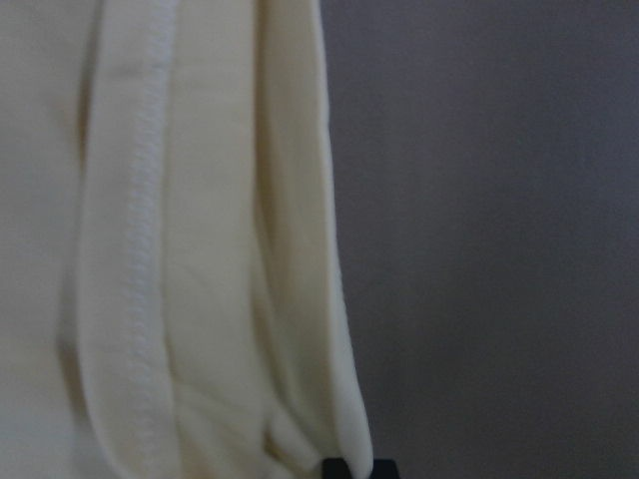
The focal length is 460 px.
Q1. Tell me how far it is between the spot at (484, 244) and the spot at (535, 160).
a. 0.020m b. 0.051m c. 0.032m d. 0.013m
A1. b

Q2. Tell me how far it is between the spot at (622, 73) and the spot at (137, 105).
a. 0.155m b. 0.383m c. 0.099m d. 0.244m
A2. d

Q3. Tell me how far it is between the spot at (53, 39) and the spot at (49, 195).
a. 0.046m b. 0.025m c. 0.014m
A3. a

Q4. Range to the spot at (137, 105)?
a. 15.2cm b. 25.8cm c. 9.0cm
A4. a

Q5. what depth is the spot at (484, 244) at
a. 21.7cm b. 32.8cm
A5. a

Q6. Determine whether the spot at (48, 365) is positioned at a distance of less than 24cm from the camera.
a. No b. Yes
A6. b

